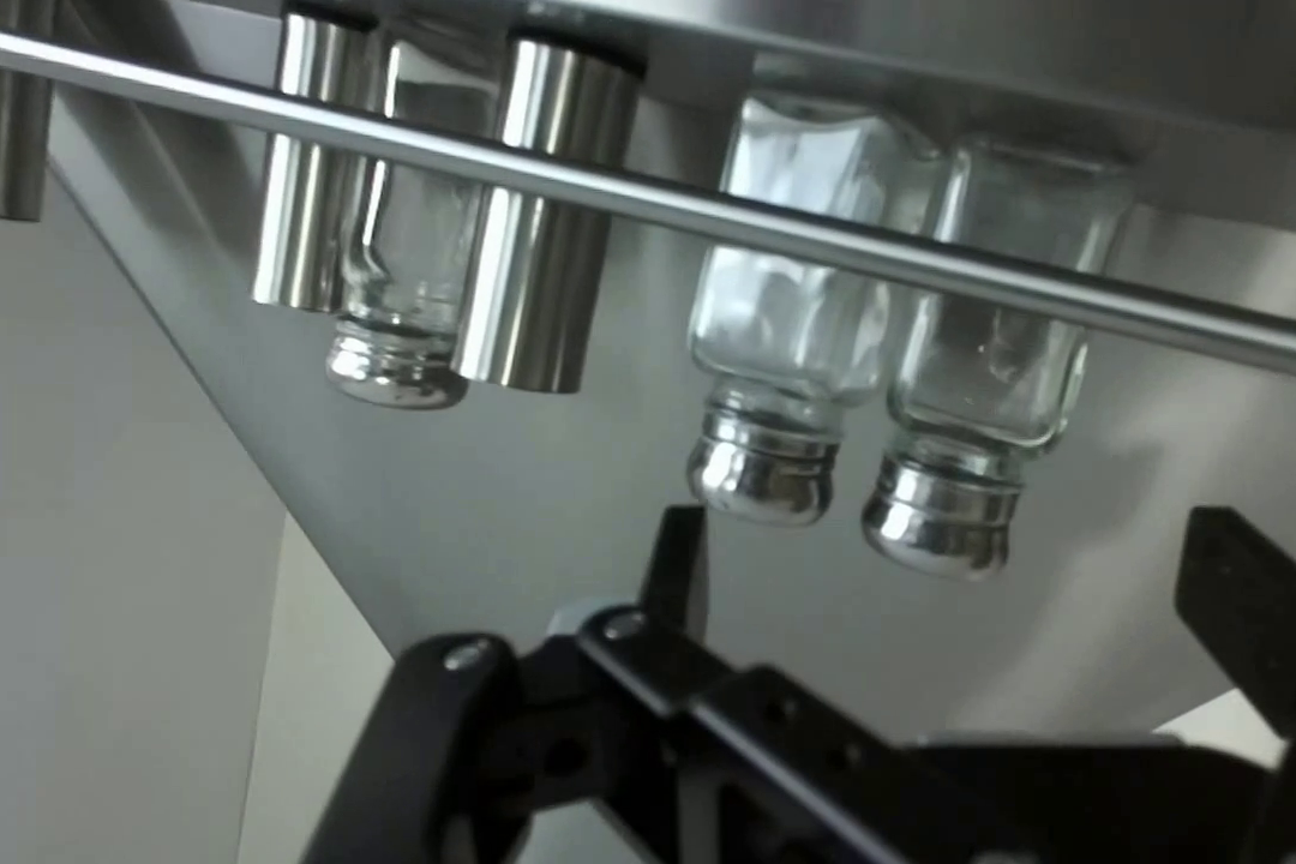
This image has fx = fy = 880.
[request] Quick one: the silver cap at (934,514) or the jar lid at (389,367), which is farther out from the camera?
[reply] jar lid
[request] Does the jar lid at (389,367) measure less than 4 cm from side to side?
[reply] yep
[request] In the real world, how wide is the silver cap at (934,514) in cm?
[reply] 2.3
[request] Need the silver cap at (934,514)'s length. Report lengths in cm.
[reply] 3.3
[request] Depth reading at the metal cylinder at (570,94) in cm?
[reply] 20.4
